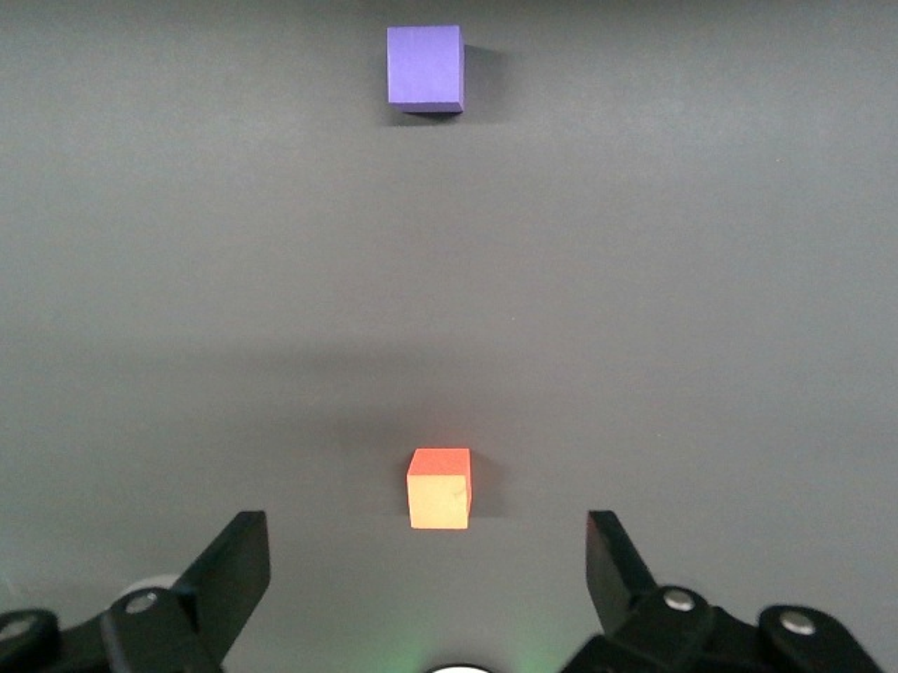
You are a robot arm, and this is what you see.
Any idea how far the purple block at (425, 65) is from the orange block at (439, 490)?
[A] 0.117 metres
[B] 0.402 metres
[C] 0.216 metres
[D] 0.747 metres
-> B
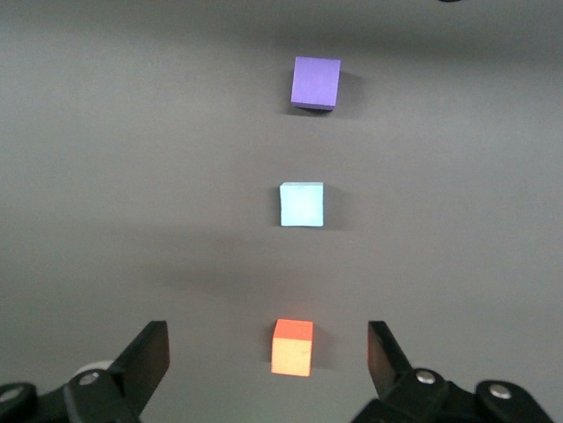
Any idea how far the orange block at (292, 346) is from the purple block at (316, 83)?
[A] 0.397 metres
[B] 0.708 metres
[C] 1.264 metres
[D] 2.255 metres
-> A
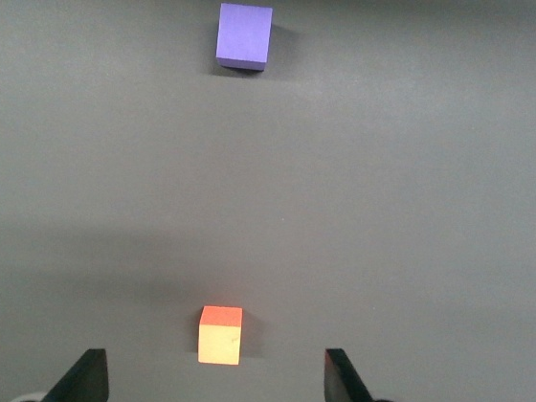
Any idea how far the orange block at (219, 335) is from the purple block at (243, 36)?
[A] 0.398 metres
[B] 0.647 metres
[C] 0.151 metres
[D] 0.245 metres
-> A
